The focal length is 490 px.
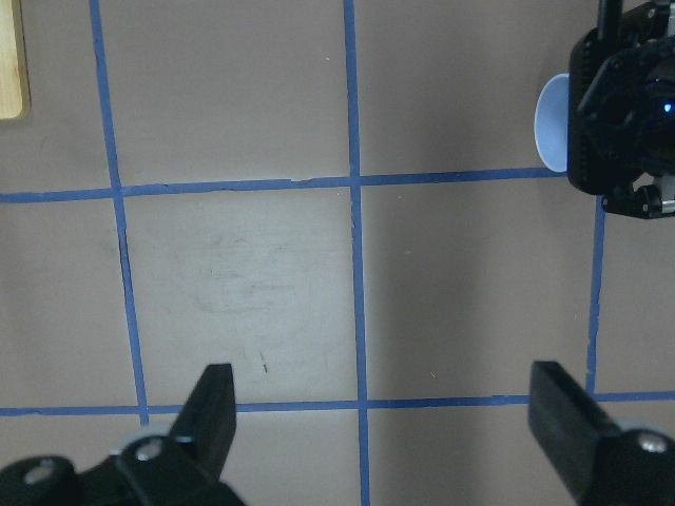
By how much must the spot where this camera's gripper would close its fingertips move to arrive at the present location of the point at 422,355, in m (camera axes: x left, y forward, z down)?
(-0.068, 0.356, 0.070)

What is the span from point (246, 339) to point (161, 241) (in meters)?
0.132

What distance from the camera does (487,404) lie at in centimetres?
52.4

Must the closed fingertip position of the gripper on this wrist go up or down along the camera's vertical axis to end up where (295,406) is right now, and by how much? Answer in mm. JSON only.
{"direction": "down", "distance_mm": 128}

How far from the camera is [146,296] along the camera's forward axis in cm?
51.0

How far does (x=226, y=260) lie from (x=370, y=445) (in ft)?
0.827

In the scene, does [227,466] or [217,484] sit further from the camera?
[227,466]

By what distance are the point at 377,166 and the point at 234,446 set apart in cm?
33.9

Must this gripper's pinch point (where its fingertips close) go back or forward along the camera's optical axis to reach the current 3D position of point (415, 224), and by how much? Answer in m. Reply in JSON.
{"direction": "forward", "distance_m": 0.330}

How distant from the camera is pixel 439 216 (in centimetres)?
48.7

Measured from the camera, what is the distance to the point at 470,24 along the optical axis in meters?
0.454

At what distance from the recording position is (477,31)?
45.5 centimetres

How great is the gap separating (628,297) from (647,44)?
1.006 ft

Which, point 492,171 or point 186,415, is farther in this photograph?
point 492,171

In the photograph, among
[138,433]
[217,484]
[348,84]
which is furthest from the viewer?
[138,433]

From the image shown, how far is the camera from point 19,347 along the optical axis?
52.4 cm

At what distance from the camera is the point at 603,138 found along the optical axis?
0.284 m

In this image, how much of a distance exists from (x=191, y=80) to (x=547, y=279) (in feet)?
1.313

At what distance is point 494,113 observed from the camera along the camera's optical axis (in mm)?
468

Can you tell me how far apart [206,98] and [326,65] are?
0.119 meters

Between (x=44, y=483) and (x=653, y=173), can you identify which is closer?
(x=44, y=483)

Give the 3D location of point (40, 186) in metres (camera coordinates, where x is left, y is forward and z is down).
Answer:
(0.305, 0.492, -0.065)

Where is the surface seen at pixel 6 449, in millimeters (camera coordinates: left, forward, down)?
(379, 547, 222)

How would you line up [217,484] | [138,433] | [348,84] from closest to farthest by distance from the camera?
[217,484] → [348,84] → [138,433]

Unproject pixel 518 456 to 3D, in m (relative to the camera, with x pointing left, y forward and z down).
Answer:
(-0.187, 0.533, 0.223)

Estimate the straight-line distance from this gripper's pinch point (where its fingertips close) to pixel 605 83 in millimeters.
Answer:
225

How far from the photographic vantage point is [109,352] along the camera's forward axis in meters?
0.523
